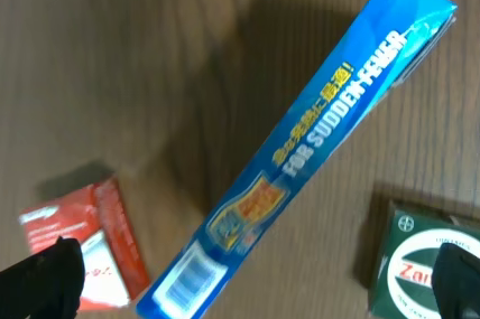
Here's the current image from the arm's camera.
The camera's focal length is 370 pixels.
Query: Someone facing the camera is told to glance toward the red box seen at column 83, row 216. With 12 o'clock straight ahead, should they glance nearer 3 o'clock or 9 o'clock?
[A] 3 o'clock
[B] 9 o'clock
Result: A
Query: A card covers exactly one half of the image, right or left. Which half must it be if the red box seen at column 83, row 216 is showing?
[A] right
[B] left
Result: A
